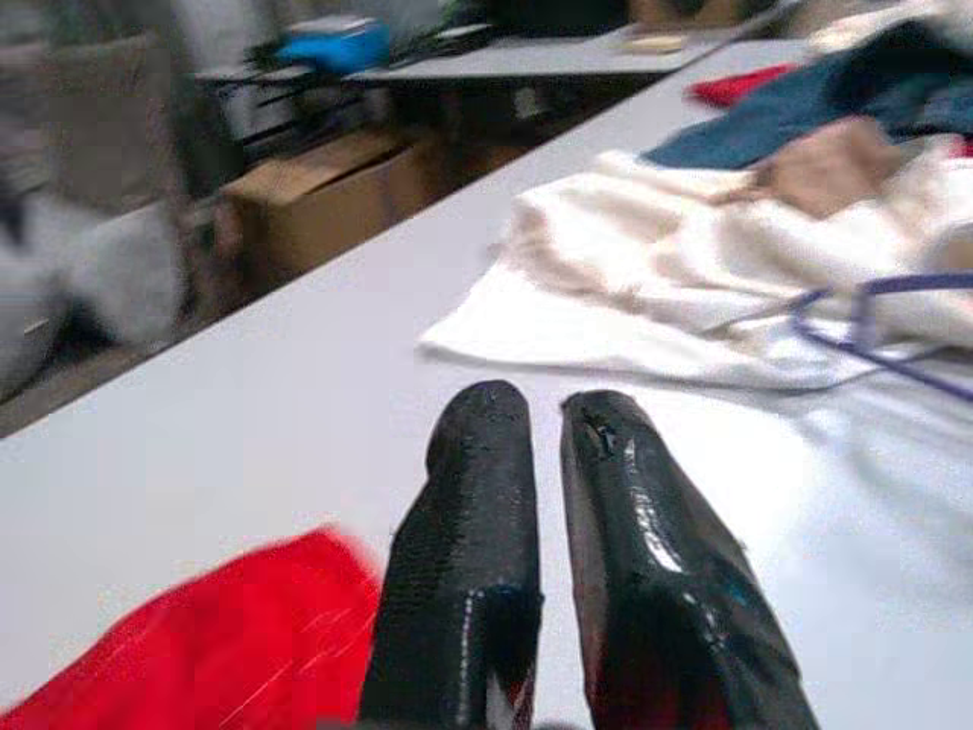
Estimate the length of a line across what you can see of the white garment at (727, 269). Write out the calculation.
Physical span ≈ 28.4 cm
Edges: (482, 278), (928, 262)
Apparent span = √((928 − 482)² + (278 − 262)²) = 446 px
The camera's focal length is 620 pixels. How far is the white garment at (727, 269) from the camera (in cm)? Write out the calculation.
Distance = focal length × physical span ÷ apparent span = 620 × 28.4 ÷ 446 = 39.5 cm
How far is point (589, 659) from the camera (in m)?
0.071
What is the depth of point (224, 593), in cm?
24.1
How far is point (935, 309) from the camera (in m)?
0.319
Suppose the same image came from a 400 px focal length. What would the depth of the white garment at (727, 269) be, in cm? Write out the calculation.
Distance = focal length × physical span ÷ apparent span = 400 × 28.4 ÷ 446 = 25.5 cm
